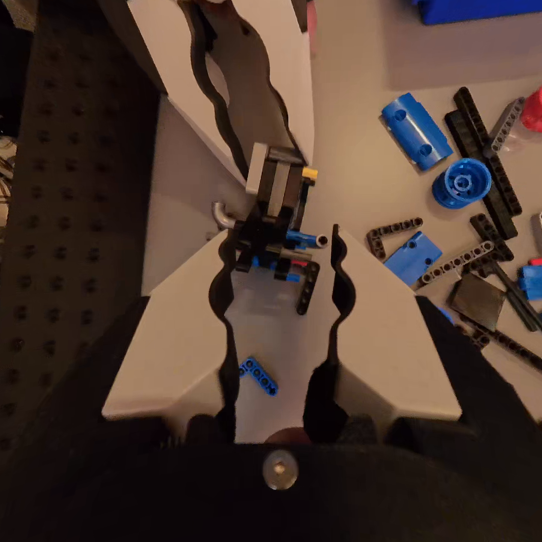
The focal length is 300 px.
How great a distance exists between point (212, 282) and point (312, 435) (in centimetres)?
16.5

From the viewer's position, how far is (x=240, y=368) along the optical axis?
0.218 meters

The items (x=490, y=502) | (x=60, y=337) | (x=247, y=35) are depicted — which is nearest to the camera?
(x=490, y=502)

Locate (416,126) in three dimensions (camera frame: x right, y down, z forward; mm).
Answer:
(105, -106, 211)

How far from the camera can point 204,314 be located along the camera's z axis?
8.6 centimetres

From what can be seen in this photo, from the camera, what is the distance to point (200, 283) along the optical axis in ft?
0.321

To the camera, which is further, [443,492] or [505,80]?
[505,80]

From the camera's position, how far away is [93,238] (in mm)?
218

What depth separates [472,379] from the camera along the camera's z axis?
0.067m

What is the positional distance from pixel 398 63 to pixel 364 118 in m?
0.052

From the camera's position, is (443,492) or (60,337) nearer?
(443,492)

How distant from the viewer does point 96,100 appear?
8.84 inches

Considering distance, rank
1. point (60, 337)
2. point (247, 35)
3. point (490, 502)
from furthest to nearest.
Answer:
point (247, 35), point (60, 337), point (490, 502)

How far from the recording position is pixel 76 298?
0.707ft

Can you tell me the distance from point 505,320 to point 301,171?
176 millimetres

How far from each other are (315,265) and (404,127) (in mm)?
121

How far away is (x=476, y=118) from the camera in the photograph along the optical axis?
211mm

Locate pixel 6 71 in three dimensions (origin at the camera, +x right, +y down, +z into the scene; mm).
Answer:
(-302, -229, 351)

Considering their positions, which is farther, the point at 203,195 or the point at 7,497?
the point at 203,195

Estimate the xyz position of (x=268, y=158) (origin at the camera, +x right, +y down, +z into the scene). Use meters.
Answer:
(-0.001, -0.068, 0.179)

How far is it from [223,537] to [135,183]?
8.99 inches

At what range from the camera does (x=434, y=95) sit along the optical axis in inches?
8.72

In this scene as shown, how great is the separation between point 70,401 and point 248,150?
0.682ft
